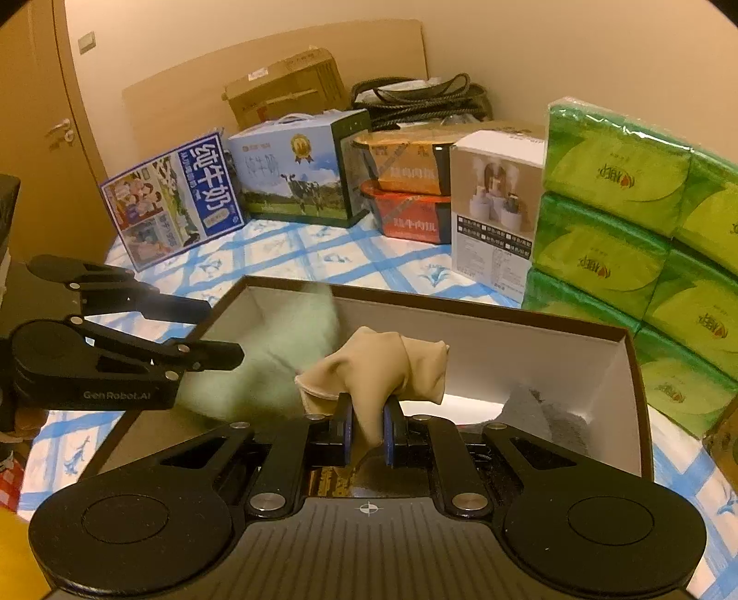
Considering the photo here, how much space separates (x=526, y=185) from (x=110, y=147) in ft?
5.36

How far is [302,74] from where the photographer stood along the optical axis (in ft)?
3.29

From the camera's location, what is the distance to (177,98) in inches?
40.34

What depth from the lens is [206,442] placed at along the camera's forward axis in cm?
7.9

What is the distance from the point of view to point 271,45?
1.03m

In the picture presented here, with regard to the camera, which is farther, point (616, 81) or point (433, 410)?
point (616, 81)

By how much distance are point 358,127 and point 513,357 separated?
1.629ft

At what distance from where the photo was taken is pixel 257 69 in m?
1.07

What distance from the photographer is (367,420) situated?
0.12 metres

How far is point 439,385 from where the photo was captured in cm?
14.4

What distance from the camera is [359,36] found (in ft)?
3.66

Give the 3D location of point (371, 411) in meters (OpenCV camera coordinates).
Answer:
(0.001, 0.033, 0.121)

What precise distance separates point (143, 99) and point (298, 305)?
1.41 m

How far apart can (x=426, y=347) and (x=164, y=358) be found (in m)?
0.13

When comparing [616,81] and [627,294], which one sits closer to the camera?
[627,294]

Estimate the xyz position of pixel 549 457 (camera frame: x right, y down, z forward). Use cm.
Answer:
(4.4, 3.4, 7.1)

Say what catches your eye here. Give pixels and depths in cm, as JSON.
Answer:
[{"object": "grey cloth", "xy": [540, 416], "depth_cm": 23.6}]

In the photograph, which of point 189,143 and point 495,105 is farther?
point 495,105
